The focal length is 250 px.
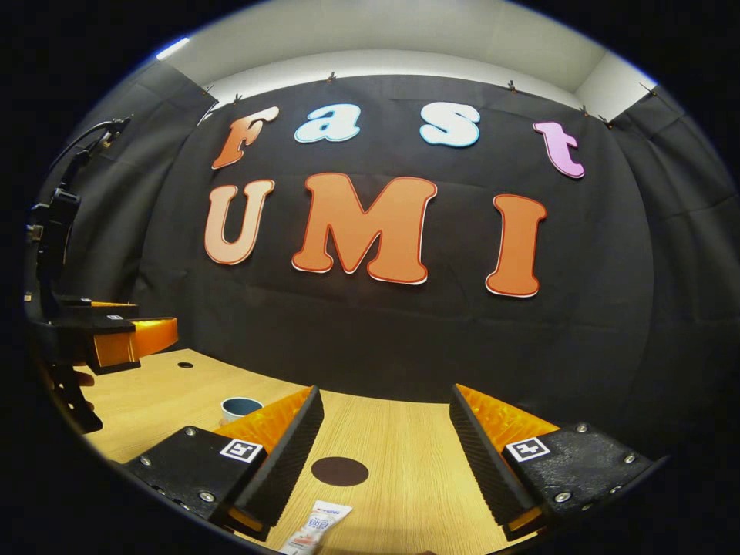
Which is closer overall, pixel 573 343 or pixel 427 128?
pixel 573 343

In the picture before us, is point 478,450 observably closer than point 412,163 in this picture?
Yes

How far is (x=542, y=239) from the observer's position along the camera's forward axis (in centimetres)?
49.9

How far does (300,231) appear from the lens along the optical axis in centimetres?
60.8

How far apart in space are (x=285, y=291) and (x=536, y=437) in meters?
0.62

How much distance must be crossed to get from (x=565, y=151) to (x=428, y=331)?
787mm

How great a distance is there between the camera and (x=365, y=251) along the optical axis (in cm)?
57.4

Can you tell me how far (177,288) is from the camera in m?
0.67

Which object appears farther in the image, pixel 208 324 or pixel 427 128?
pixel 208 324

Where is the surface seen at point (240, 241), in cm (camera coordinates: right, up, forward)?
(-37.5, 12.0, 63.9)

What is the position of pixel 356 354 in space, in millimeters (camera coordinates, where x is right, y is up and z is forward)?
(-35, -215, 578)

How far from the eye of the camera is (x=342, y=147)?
0.60 metres

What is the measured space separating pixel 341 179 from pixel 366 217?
141 millimetres

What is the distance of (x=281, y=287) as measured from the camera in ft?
2.01

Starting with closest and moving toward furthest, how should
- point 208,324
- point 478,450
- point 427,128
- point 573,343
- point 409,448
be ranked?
1. point 478,450
2. point 409,448
3. point 573,343
4. point 427,128
5. point 208,324

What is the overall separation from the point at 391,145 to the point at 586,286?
684 millimetres

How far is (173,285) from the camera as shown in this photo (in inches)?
26.26

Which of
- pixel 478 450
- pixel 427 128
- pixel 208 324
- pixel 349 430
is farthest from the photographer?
pixel 208 324

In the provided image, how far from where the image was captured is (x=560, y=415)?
1.508 ft

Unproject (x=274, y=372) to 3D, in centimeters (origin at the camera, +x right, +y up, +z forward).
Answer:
(-27.5, -30.1, 61.2)

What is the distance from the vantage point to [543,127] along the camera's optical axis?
515mm

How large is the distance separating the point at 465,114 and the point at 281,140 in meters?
0.58

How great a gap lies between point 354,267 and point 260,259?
0.881 feet
